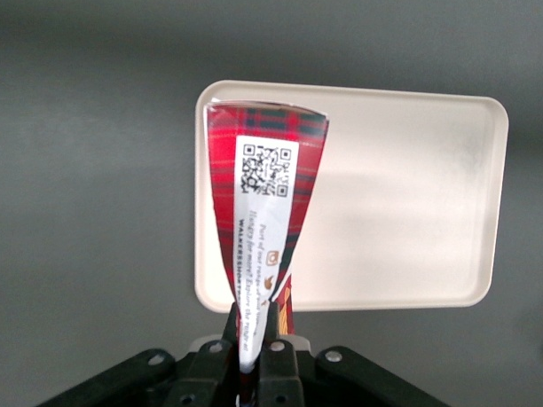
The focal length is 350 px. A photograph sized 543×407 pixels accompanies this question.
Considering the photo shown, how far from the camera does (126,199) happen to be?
1.283 feet

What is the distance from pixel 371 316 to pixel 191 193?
27.3 cm

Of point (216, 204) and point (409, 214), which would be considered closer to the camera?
point (216, 204)

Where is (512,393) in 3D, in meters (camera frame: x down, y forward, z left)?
(0.266, 0.473, -0.338)

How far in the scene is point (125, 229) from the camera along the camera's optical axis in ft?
1.295

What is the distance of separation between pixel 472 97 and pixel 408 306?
0.900 ft

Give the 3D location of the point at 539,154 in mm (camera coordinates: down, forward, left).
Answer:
(-63, 436, -345)

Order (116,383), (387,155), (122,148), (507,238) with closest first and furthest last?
(116,383), (122,148), (387,155), (507,238)

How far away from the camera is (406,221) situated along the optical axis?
0.427 metres

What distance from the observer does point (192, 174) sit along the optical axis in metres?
0.395

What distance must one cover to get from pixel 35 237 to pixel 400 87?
0.453 m

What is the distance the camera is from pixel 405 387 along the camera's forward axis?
93 millimetres

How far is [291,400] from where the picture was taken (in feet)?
0.273

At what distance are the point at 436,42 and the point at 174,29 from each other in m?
0.304

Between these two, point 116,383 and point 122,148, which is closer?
point 116,383

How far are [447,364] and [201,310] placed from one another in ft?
1.107

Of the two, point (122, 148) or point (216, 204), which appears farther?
point (122, 148)

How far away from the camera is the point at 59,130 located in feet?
1.232

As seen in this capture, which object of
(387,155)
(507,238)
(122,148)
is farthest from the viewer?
(507,238)

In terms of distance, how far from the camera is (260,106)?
0.351 feet

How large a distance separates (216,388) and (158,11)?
1.299 ft

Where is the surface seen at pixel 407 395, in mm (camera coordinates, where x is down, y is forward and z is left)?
(51, 89, -36)

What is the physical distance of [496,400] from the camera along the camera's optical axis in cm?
47.1
